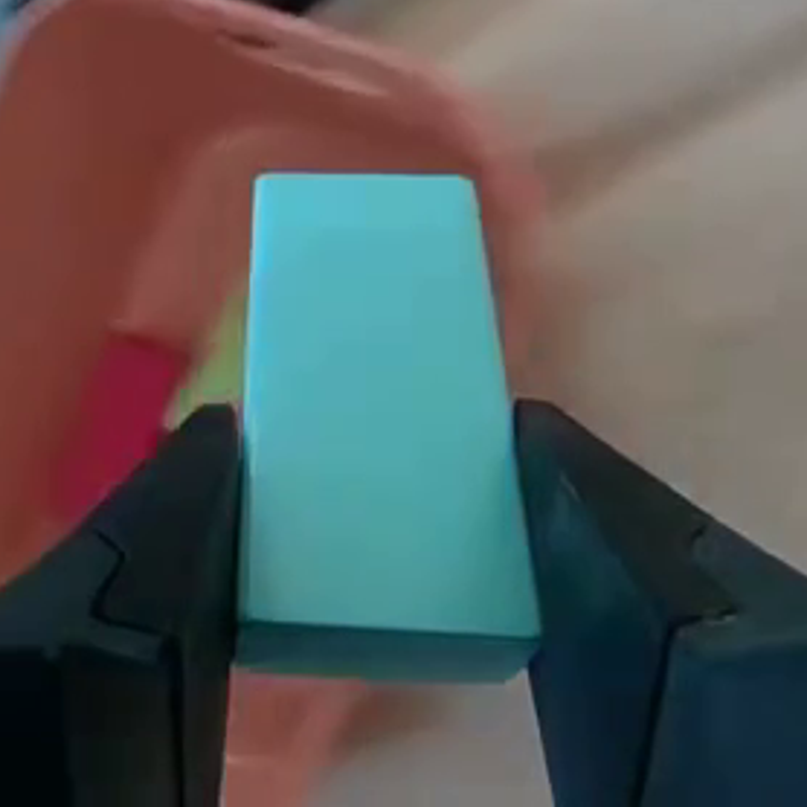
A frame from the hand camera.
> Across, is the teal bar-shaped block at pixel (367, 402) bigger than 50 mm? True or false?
False
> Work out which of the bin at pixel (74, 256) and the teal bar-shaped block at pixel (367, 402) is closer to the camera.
teal bar-shaped block
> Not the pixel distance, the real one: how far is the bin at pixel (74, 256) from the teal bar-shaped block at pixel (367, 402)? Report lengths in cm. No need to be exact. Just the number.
20
